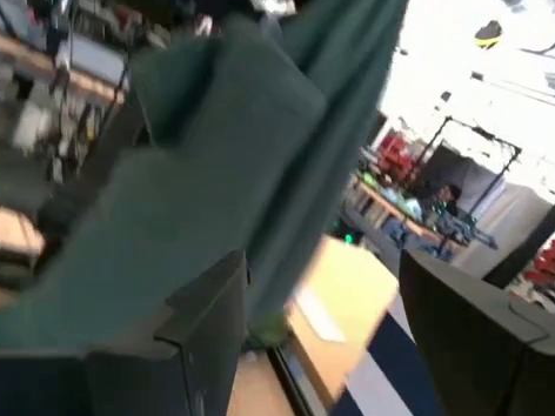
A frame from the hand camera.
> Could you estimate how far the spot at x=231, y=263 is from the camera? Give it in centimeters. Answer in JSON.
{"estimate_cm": 9.3}
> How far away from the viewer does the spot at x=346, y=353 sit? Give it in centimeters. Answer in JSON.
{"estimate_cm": 76.1}
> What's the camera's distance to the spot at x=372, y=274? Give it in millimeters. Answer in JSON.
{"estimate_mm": 1278}
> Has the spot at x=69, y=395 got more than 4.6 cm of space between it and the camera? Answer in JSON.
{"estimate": false}
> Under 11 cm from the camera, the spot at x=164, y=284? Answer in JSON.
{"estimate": false}
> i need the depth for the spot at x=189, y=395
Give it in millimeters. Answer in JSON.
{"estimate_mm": 63}
